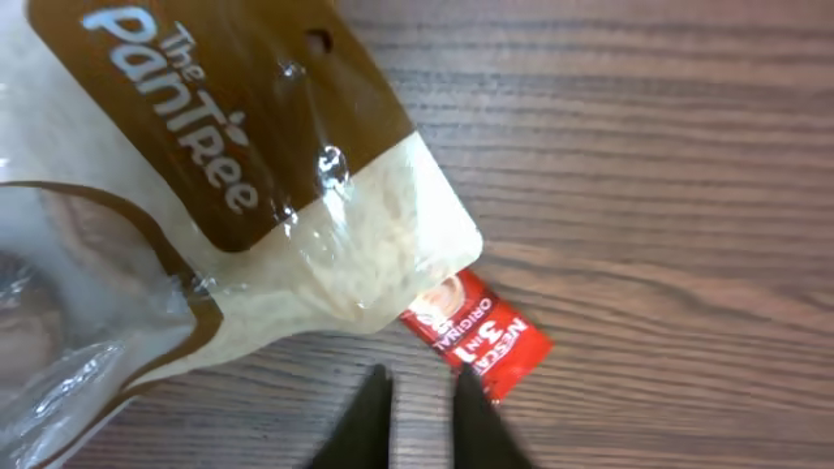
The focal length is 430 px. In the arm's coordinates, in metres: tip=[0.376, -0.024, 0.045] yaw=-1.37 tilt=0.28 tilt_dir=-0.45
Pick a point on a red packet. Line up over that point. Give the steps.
Red packet: at (464, 321)
Spot straight below the gripper: (394, 314)
Offset right in the picture: about 0.025 m
Offset up in the picture: about -0.007 m
Picture right, in the arm's axes = (cos(yaw), sin(yaw)) = (cos(-1.37), sin(-1.37)) = (0.199, -0.980)
Picture up, in the arm's axes = (-sin(yaw), cos(yaw)) = (0.980, 0.199)
Move = offset right * picture right + offset up * picture up = 0.025 * (0.199, -0.980) + (-0.007) * (0.980, 0.199) = (-0.002, -0.026) m
New position = tip + move = (0.376, -0.024) + (-0.002, -0.026) = (0.374, -0.050) m
Distance to move = sqrt((-0.002)^2 + (-0.026)^2) = 0.026 m
Lined up before moving (within 0.02 m)? 0.026 >= 0.02, so no
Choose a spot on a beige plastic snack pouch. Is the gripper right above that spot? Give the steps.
Beige plastic snack pouch: at (230, 199)
Spot straight below the gripper: (394, 314)
Offset right in the picture: about -0.045 m
Offset up in the picture: about 0.037 m
Picture right, in the arm's axes = (cos(yaw), sin(yaw)) = (cos(-1.37), sin(-1.37)) = (0.199, -0.980)
Picture up, in the arm's axes = (-sin(yaw), cos(yaw)) = (0.980, 0.199)
Move = offset right * picture right + offset up * picture up = -0.045 * (0.199, -0.980) + 0.037 * (0.980, 0.199) = (0.027, 0.051) m
New position = tip + move = (0.376, -0.024) + (0.027, 0.051) = (0.403, 0.027) m
Distance to move = sqrt(0.027^2 + 0.051^2) = 0.058 m
Lined up (within 0.02 m)? 0.058 >= 0.02, so no
